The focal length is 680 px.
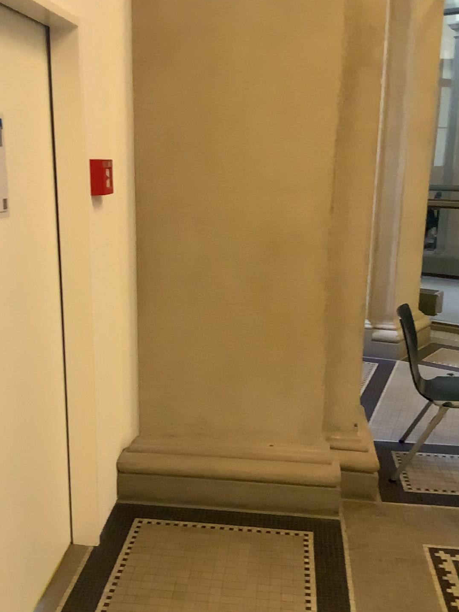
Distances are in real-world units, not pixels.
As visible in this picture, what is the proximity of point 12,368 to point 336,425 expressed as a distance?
5.36ft

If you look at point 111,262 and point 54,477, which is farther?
point 111,262

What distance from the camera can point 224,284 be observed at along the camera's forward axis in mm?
2982

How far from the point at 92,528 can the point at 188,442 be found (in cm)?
57

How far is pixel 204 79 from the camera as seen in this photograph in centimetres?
279

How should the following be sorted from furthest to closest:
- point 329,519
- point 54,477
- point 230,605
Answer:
point 329,519 > point 54,477 > point 230,605

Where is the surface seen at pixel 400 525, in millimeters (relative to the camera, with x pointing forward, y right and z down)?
(2974, 741, 952)

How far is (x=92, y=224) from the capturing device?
9.03 feet

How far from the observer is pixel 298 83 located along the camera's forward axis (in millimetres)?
2766

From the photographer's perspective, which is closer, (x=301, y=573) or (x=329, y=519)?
(x=301, y=573)

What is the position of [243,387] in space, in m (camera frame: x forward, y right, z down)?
(3.07, 0.06, 0.37)

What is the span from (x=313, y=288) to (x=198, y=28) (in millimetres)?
1165

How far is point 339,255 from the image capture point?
10.0ft

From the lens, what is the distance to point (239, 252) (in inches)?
116

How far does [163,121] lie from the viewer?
2.85 meters

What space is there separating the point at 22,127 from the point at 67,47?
17.5 inches

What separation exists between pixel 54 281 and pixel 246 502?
135 cm

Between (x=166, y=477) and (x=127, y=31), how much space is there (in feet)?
6.40

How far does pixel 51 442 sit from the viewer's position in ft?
8.41

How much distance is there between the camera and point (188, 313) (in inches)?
119

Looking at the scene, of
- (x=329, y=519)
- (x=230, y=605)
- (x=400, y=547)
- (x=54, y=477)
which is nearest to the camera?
(x=230, y=605)

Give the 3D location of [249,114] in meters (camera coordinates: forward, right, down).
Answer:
(2.81, 0.08, -0.78)
